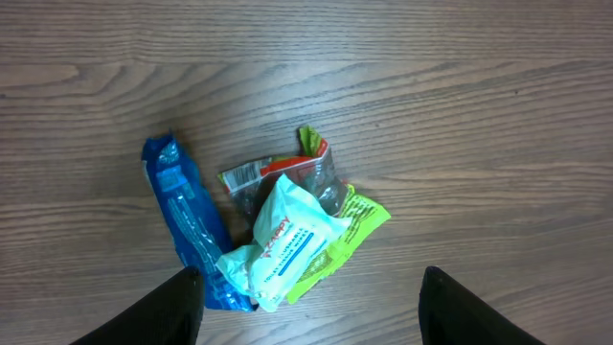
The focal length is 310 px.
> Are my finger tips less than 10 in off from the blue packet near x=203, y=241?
yes
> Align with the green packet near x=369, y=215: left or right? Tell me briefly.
Right, as far as I can tell.
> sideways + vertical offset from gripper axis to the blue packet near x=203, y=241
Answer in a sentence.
Go 3.8 in left and 4.3 in down.
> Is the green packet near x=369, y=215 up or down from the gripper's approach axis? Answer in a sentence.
Move down.
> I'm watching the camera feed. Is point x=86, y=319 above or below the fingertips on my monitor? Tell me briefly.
In the image, point x=86, y=319 is below the fingertips.
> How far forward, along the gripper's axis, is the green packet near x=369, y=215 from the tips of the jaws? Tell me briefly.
The green packet near x=369, y=215: 8.1 in.
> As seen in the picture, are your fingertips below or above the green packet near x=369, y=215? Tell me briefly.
The fingertips appear below the green packet near x=369, y=215 in the picture.
